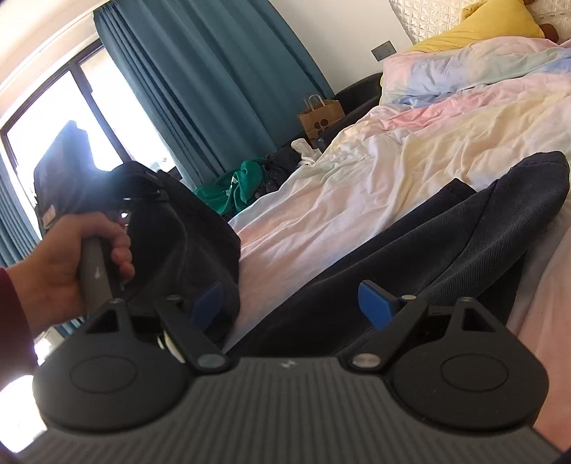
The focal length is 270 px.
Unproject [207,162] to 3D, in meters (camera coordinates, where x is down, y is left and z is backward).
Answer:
(-0.390, 0.554, -1.672)

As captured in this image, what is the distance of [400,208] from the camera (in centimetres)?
36.8

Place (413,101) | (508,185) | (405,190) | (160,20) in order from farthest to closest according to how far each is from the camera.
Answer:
(160,20) → (413,101) → (405,190) → (508,185)

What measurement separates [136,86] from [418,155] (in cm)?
175.8

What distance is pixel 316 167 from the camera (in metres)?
0.674

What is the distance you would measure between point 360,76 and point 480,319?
193.5 cm

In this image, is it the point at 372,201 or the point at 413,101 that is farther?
the point at 413,101

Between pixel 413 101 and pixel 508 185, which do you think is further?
pixel 413 101

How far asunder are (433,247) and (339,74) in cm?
193.8

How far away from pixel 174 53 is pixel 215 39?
1.068 feet

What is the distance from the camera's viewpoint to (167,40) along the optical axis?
142.7 centimetres

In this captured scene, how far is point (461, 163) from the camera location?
34.9 cm

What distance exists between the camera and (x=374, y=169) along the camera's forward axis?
508mm

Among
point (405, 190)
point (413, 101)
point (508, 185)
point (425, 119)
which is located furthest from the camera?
point (413, 101)

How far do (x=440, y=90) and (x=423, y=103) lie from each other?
0.104 meters

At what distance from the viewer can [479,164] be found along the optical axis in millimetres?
319

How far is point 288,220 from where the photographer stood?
0.556 m

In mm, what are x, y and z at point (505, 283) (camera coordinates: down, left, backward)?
(48, -167, -153)

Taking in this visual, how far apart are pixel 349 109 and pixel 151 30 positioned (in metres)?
1.597

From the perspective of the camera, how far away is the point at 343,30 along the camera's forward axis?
4.662 ft

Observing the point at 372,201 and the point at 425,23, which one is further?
the point at 425,23

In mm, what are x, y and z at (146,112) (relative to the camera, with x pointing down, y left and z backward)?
(-704, 934, -1440)

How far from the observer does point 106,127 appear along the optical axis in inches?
60.23
